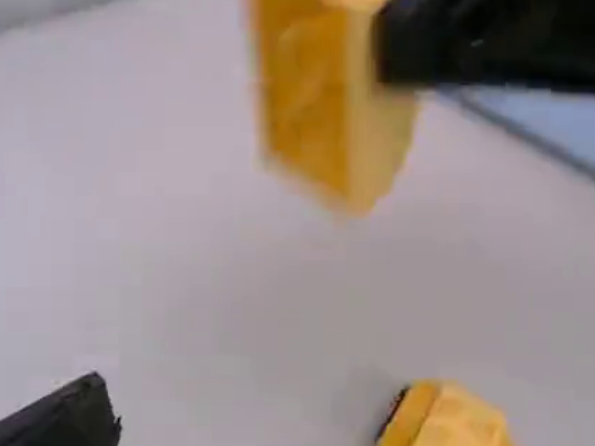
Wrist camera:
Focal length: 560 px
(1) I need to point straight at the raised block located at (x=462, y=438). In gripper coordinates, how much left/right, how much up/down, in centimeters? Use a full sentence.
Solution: Aligning the claw with the raised block located at (x=462, y=438) in gripper coordinates takes 3.3 centimetres right and 11.8 centimetres down.
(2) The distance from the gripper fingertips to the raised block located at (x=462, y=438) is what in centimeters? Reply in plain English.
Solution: Straight-line range from the fingertips to the raised block located at (x=462, y=438): 15.4 centimetres.
